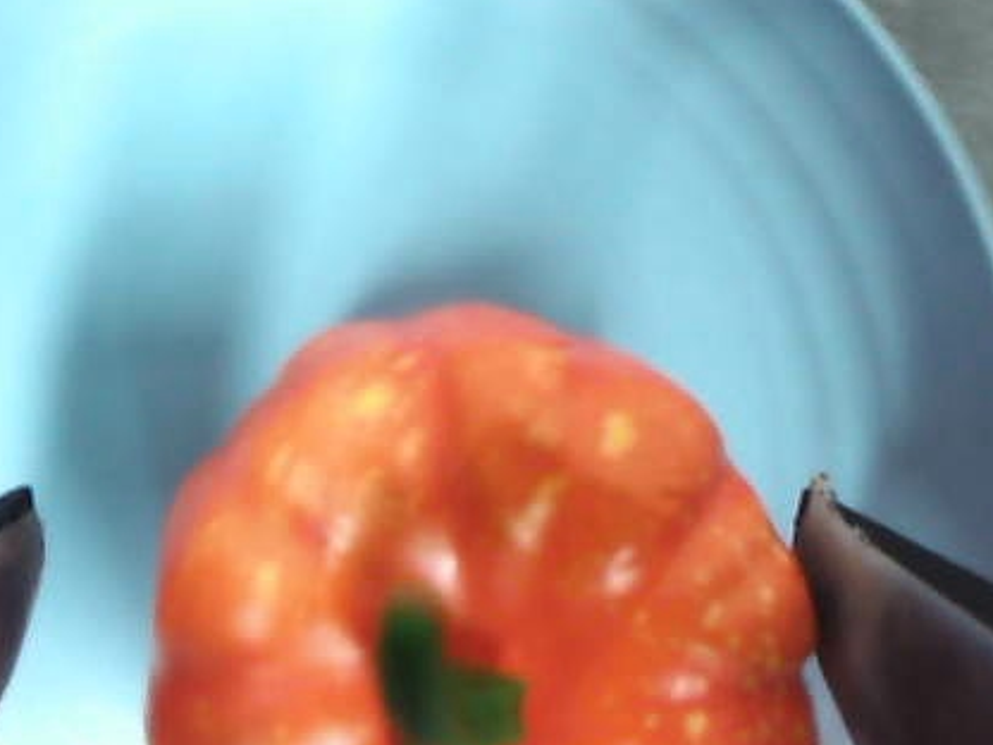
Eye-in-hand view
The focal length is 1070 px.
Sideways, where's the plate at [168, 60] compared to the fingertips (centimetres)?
3.8 to the left

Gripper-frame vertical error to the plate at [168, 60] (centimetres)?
4.9 up

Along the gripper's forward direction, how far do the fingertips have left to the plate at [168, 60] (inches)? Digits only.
2.0

